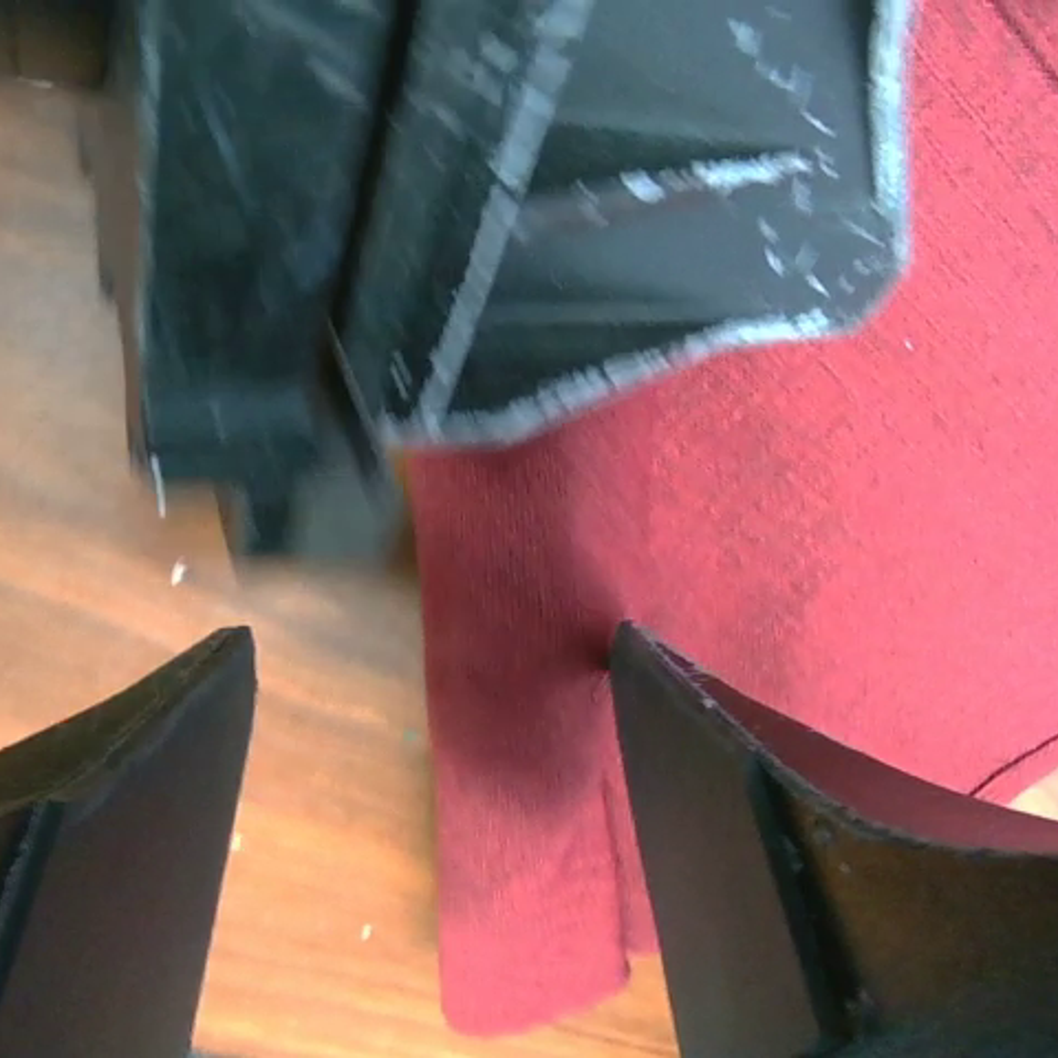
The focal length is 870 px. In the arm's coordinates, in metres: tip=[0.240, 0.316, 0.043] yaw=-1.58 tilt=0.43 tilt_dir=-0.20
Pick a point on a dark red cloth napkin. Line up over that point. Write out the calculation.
Dark red cloth napkin: at (873, 523)
Spot straight below the gripper: (420, 572)
Error right in the picture ≈ 0.096 m
Error up in the picture ≈ 0.006 m
Picture right, in the arm's axes = (cos(yaw), sin(yaw)) = (cos(-1.58), sin(-1.58)) = (-0.009, -1.000)
Picture up, in the arm's axes = (-sin(yaw), cos(yaw)) = (1.000, -0.009)
Move = error right × picture right + error up × picture up = 0.096 × (-0.009, -1.000) + 0.006 × (1.000, -0.009) = (0.005, -0.096) m
Target = tip + move = (0.240, 0.316) + (0.005, -0.096) = (0.245, 0.220) m
Distance to move = √(0.005² + (-0.096)²) = 0.096 m
Lined up before the move (within 0.02 m)? 0.096 ≥ 0.02, so no
